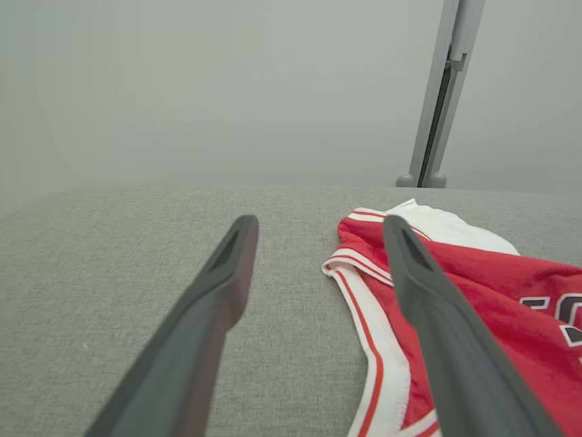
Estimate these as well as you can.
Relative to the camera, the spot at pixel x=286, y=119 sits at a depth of 68 cm.
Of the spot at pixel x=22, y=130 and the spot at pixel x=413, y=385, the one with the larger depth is the spot at pixel x=22, y=130.
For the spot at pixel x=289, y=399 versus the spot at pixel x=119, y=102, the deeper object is the spot at pixel x=119, y=102.
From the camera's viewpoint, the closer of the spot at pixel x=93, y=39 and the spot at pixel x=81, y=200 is the spot at pixel x=81, y=200.
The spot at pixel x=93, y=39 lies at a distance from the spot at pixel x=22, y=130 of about 25 cm.
